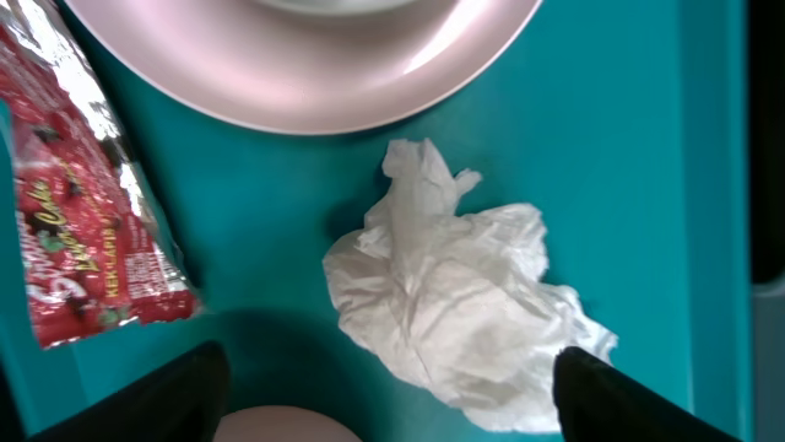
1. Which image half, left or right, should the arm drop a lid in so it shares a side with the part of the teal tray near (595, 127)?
Right.
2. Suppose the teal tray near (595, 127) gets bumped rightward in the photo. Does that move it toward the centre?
No.
